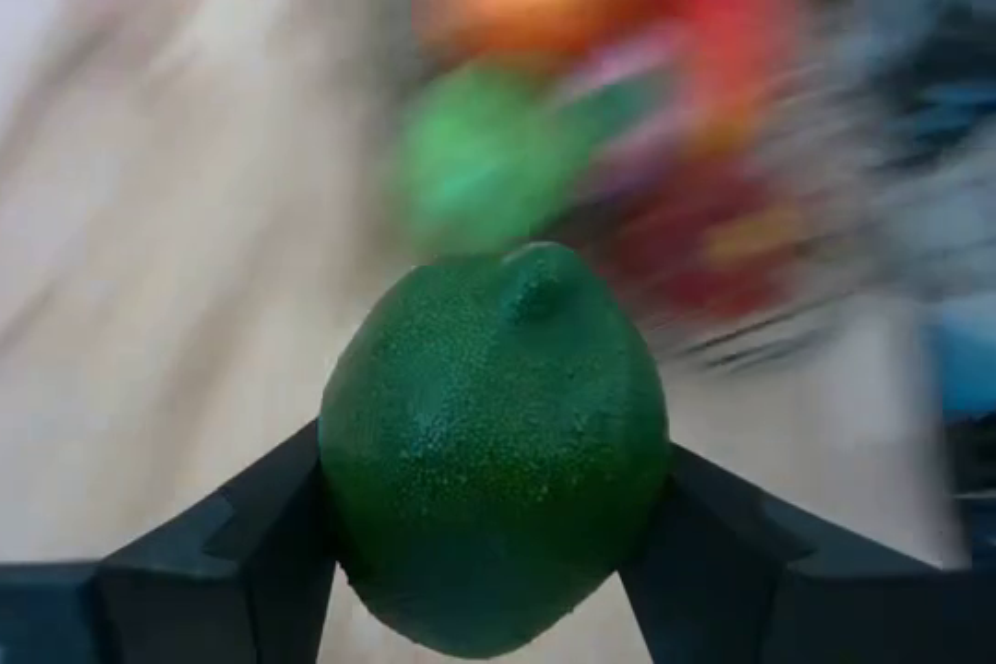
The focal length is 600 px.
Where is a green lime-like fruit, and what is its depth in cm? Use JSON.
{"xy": [491, 426], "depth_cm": 7.1}
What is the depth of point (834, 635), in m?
0.05
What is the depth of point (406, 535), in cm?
7.5
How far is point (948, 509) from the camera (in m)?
0.30
